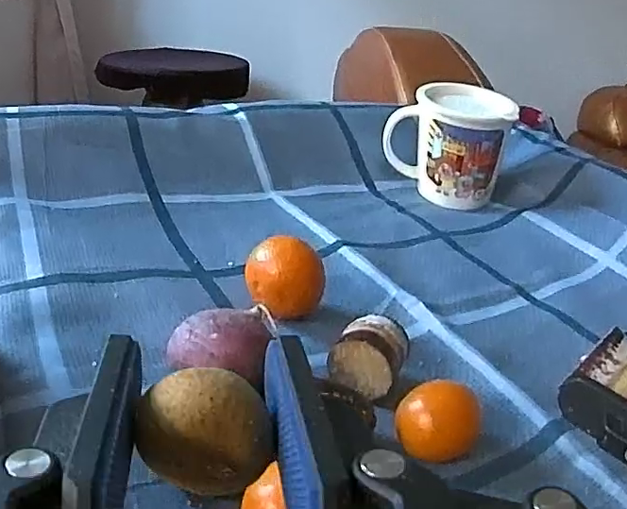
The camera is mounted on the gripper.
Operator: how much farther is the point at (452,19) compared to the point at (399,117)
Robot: 1.917 m
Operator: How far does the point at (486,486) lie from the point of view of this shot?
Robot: 0.232 m
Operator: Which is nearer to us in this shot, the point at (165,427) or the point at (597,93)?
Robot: the point at (165,427)
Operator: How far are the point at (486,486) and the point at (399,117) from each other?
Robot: 0.378 m
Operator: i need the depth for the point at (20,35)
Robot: 2.075 m
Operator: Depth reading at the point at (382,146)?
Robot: 0.547 m
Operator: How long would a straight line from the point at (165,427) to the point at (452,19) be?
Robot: 2.677 m
